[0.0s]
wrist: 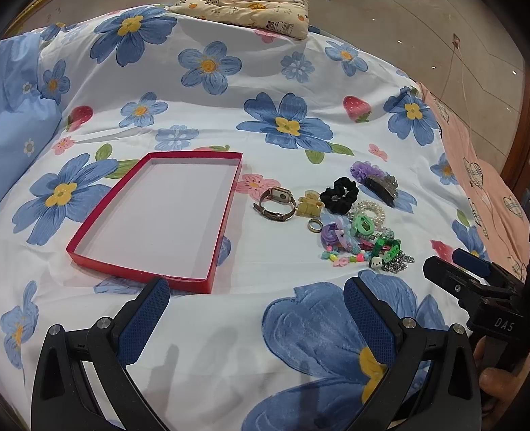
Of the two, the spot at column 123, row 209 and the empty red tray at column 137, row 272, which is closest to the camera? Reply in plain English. Going with the empty red tray at column 137, row 272.
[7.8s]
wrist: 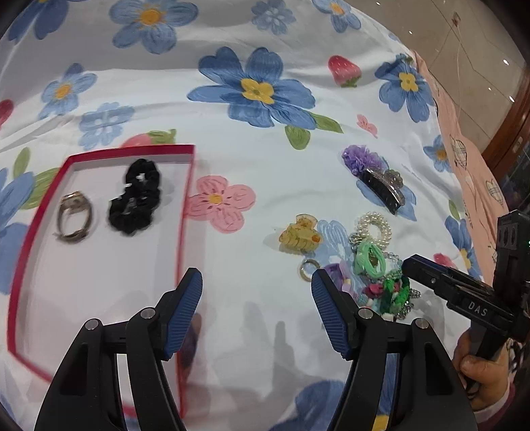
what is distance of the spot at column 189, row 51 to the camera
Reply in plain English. I'd say 308 mm.
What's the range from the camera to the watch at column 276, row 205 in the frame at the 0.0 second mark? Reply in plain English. That's 331 mm.
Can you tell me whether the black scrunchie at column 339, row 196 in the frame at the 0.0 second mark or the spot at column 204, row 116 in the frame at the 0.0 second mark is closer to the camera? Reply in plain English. It's the black scrunchie at column 339, row 196 in the frame at the 0.0 second mark.
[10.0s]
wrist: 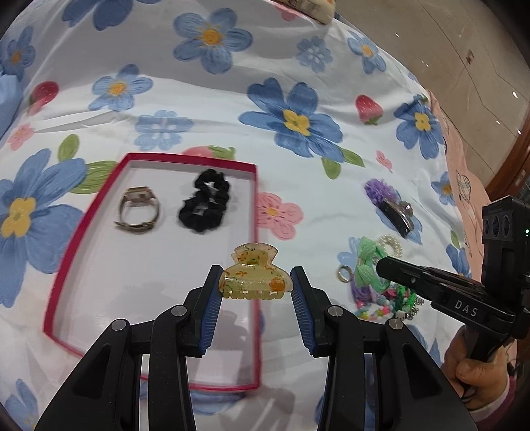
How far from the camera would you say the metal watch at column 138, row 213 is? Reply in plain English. 233 mm.
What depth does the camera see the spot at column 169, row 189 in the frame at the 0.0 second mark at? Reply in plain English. Estimated at 334 mm.
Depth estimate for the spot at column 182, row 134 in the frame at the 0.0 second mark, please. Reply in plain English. I'd say 461 mm.
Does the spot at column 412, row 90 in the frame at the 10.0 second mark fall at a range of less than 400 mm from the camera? No
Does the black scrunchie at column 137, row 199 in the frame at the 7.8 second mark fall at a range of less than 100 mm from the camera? No
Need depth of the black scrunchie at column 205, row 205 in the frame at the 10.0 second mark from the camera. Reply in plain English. 255 mm or so.
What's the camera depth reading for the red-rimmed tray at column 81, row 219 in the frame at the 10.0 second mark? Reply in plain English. It's about 173 mm away.
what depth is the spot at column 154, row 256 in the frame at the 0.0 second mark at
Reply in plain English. 229 mm, roughly.
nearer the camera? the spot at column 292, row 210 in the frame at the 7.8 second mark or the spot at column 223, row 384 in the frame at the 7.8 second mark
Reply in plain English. The spot at column 223, row 384 in the frame at the 7.8 second mark.
